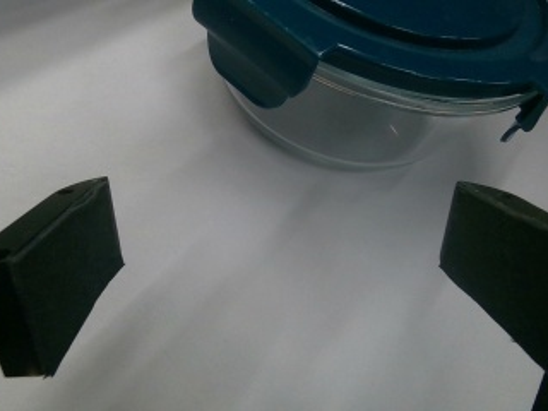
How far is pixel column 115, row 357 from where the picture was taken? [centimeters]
Roughly 11.3 cm.
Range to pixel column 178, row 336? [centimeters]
12.1 cm or so.
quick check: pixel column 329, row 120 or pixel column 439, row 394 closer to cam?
Pixel column 439, row 394, it seems.
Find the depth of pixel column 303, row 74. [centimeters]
Roughly 11.0 cm from the viewpoint.
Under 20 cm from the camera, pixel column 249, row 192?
yep
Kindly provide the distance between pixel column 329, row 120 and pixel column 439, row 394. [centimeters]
My estimate is 12.3 cm.
